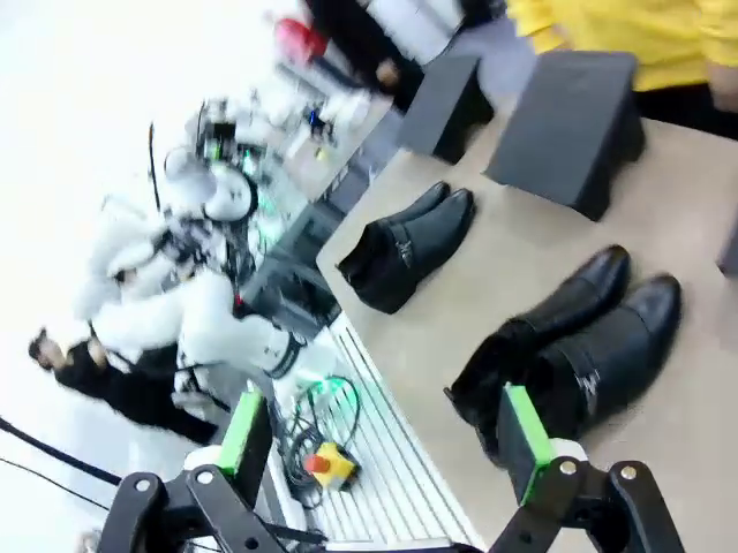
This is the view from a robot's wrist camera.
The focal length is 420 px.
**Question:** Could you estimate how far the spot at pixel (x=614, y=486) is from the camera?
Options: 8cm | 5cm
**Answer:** 8cm

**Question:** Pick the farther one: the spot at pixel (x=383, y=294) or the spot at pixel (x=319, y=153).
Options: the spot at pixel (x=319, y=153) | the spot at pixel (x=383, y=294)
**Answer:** the spot at pixel (x=319, y=153)

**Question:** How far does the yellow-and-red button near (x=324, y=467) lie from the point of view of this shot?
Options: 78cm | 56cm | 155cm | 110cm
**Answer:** 78cm

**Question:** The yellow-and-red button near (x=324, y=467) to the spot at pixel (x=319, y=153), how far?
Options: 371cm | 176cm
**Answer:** 176cm

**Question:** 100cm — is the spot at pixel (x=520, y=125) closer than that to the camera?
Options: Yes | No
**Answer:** Yes

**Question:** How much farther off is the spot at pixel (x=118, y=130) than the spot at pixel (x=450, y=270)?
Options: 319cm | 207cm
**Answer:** 319cm

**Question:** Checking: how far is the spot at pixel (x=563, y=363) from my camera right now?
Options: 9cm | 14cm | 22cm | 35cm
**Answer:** 35cm

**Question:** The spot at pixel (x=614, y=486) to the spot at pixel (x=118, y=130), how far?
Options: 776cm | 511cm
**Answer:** 511cm

